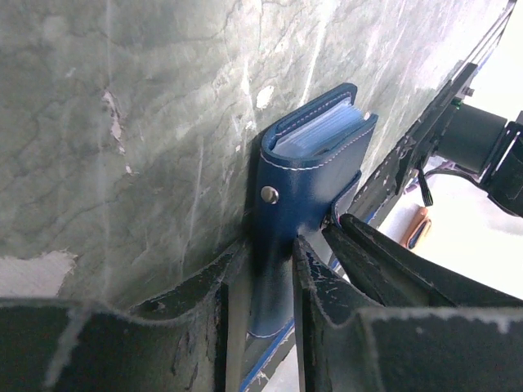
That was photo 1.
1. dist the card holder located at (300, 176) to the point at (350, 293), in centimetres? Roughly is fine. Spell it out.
Five centimetres
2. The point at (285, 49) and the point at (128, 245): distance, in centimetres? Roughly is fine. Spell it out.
Eight centimetres
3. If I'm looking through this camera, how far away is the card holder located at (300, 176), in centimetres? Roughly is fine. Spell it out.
Twelve centimetres
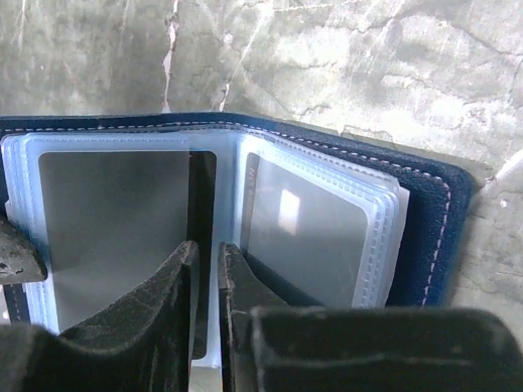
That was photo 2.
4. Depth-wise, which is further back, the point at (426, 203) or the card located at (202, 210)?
The card located at (202, 210)
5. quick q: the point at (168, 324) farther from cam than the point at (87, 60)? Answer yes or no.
No
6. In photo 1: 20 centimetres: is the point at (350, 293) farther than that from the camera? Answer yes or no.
No
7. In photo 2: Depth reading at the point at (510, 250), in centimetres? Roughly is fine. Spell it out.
Nine centimetres
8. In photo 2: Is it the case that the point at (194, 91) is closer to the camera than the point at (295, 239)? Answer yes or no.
No
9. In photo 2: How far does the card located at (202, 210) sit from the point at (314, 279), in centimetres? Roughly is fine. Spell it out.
Five centimetres
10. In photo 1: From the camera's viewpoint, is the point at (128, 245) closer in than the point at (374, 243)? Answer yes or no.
Yes
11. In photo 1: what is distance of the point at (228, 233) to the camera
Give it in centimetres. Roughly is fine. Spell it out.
Fourteen centimetres
